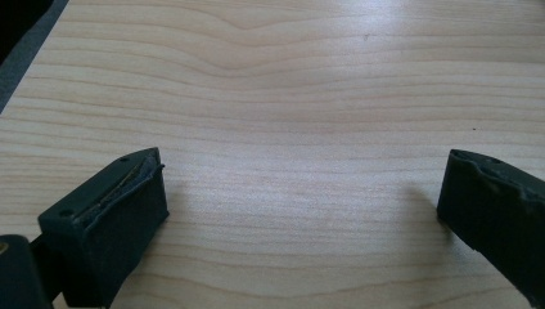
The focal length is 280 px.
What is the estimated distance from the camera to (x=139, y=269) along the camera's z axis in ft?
0.28

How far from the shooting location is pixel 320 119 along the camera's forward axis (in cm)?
11.0

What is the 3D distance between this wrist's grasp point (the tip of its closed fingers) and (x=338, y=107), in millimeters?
27

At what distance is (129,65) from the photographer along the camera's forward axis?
0.12 m

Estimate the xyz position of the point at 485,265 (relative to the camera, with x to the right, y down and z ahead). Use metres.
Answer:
(0.066, 0.034, 0.086)

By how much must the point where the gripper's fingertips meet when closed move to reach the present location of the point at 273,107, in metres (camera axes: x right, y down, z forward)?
(-0.010, -0.021, 0.000)

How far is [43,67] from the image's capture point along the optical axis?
12.1 cm

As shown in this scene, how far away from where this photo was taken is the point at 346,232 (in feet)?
0.30

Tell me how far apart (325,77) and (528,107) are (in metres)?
0.08

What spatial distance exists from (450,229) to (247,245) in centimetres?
6.7

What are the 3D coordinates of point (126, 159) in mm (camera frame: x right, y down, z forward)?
(-40, 1, 77)

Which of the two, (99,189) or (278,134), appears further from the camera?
(278,134)

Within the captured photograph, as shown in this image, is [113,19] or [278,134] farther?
[113,19]

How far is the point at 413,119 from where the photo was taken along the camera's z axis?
11.0cm

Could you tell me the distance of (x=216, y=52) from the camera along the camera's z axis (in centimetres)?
12.4

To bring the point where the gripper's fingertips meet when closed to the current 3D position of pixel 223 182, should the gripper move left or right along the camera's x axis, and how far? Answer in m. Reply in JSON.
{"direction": "left", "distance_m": 0.027}

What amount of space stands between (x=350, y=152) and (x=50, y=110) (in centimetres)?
12.0

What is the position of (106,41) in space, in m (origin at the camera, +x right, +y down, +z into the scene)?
(-0.077, -0.052, 0.128)

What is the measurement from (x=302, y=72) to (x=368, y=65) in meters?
0.03

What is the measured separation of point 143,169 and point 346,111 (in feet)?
0.25

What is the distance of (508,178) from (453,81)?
7.1 centimetres

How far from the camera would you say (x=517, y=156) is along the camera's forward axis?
0.10 metres

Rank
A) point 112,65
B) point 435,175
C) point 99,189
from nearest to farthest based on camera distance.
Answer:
point 99,189 < point 435,175 < point 112,65

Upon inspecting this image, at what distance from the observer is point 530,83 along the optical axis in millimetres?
117

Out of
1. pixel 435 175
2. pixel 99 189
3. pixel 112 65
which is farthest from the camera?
pixel 112 65

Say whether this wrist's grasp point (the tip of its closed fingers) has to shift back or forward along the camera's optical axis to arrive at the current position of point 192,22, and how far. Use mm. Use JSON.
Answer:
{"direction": "forward", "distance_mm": 21}

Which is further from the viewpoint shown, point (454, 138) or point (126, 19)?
point (126, 19)
